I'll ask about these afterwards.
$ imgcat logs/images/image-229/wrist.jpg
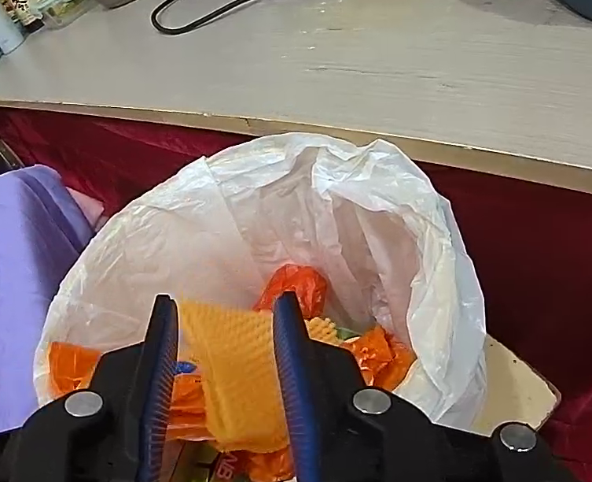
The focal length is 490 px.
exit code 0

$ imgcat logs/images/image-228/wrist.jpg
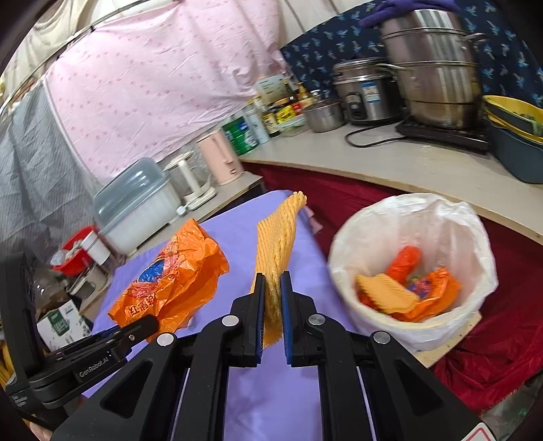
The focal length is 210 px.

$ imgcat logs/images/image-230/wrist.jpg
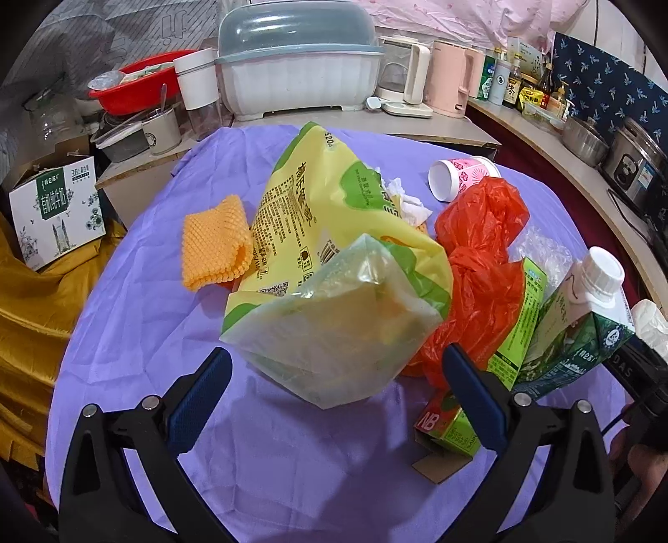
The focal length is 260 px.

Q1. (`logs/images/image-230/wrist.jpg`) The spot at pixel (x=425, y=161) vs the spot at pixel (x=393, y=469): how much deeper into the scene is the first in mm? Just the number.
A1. 221

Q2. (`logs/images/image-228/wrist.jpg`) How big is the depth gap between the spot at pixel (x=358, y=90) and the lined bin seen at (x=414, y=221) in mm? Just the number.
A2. 244

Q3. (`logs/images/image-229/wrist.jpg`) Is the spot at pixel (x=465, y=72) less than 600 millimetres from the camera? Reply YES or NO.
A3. YES.

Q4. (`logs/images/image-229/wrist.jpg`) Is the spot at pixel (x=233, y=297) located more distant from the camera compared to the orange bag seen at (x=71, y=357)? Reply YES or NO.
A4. YES.

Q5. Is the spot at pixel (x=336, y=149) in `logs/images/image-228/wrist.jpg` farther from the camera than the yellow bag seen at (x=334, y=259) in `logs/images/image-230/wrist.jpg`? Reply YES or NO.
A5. YES.

